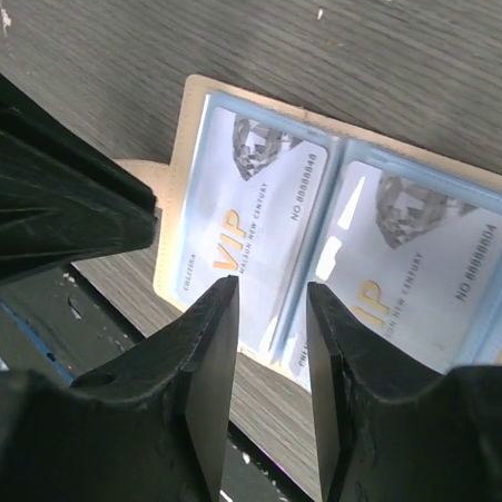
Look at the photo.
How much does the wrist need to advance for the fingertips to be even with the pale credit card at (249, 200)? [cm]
Approx. 5.0 cm.
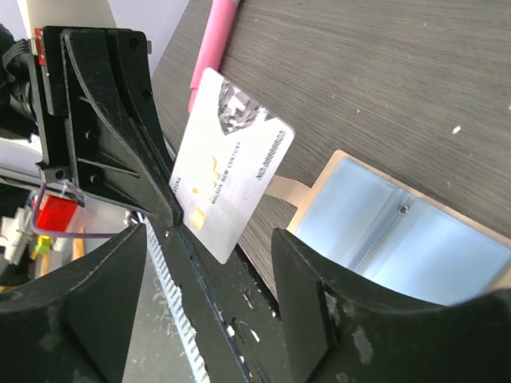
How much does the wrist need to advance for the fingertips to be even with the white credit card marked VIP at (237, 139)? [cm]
Approx. 3.1 cm.
